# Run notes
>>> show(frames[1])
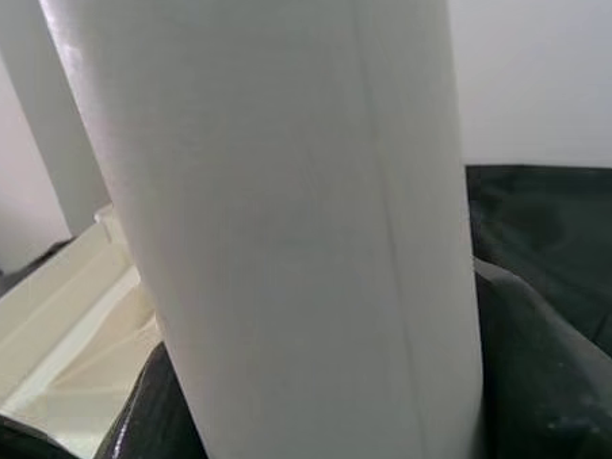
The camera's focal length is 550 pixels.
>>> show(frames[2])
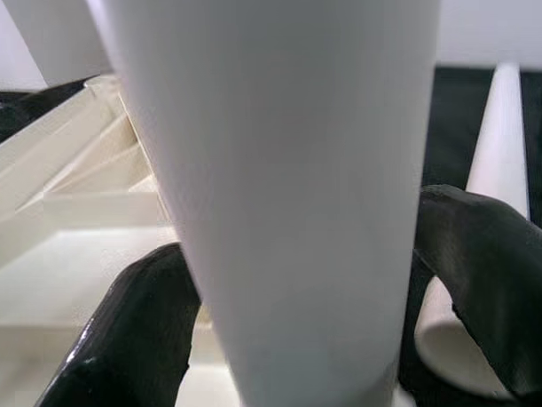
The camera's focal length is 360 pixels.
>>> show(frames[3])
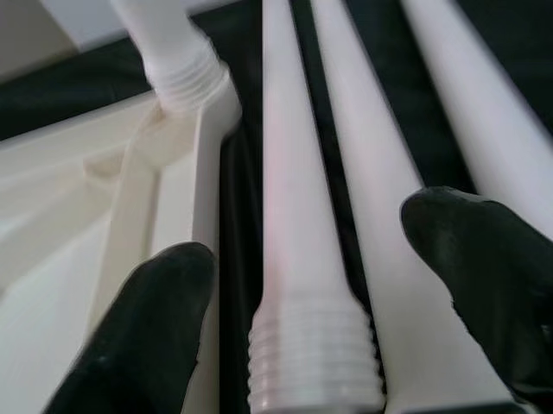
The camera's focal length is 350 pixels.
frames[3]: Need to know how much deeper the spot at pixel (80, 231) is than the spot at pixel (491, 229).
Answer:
13.7 centimeters
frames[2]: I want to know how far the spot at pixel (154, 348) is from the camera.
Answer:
6.6 centimeters
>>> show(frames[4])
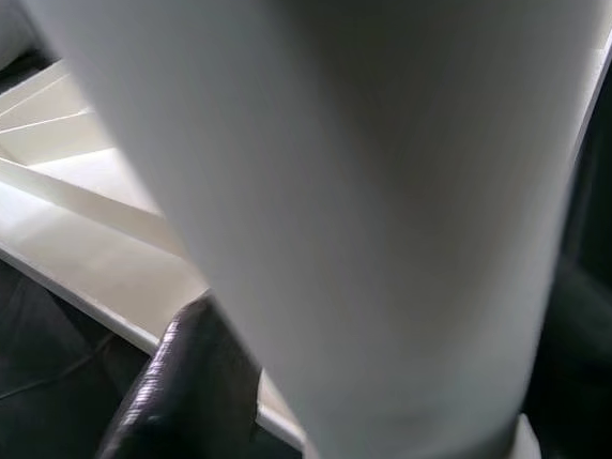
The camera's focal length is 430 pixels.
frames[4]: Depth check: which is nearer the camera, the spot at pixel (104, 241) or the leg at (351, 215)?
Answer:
the leg at (351, 215)
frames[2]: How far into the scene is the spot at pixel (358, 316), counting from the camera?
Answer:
6.2 centimeters
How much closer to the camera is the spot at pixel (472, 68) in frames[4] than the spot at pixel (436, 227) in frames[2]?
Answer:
2.7 centimeters
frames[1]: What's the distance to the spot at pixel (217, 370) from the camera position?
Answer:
5.5 centimeters
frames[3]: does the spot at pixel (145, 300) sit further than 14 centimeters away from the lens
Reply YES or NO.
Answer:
NO
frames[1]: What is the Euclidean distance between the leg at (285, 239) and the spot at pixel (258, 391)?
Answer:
1.6 centimeters
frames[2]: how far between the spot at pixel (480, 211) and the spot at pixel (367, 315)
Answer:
3.0 centimeters
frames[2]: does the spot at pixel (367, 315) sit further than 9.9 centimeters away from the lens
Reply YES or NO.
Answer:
NO
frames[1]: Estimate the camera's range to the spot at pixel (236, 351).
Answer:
5.4 centimeters
